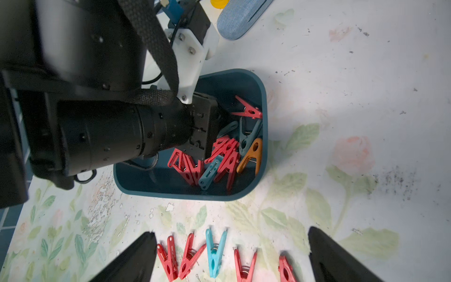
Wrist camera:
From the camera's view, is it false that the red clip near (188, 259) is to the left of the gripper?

No

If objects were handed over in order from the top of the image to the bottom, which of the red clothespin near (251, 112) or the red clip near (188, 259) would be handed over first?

The red clothespin

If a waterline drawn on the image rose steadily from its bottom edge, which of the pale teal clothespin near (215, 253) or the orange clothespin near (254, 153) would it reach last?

The orange clothespin

